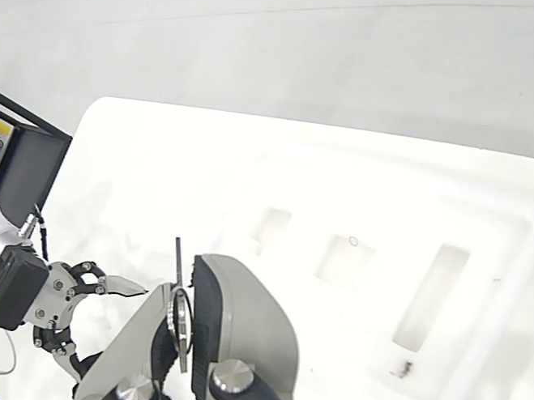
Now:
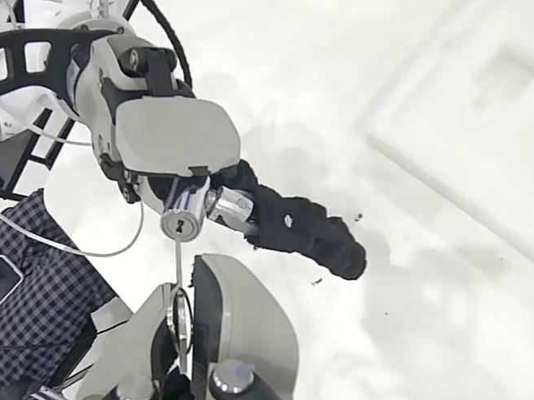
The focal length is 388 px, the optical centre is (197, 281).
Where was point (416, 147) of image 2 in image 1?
hidden
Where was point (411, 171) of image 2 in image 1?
hidden
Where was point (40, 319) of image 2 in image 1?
out of view
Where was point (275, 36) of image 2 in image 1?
[133, 220]
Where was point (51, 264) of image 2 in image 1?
out of view
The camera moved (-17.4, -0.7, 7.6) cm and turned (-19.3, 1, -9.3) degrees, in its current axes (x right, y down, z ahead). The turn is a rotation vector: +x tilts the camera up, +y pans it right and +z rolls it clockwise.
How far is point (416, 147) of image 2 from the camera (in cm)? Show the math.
Match in image 1: hidden, so can't triangulate
Estimated depth ≈ 35.6 cm
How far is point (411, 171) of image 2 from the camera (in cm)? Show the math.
Match in image 1: hidden, so can't triangulate
Estimated depth ≈ 37.9 cm
